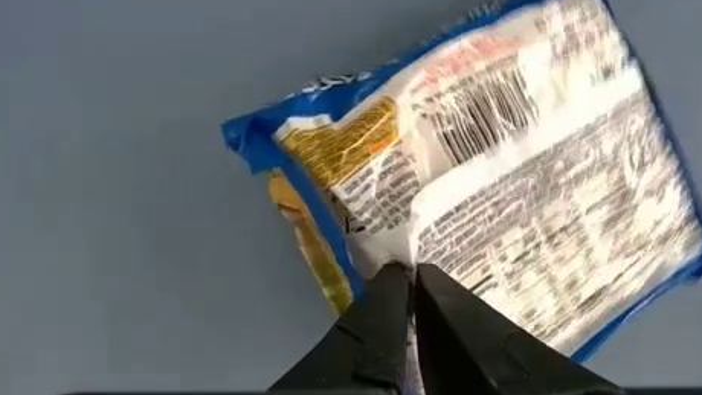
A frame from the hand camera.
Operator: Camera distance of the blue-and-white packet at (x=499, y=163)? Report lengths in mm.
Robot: 123 mm.
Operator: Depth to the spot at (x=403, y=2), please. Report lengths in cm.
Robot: 16.1 cm.
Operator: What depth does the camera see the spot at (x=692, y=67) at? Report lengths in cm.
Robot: 17.2 cm.
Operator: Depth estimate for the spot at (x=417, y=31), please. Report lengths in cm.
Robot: 16.2 cm.
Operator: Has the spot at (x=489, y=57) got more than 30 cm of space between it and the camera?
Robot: No.
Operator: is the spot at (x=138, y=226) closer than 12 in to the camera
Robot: Yes.
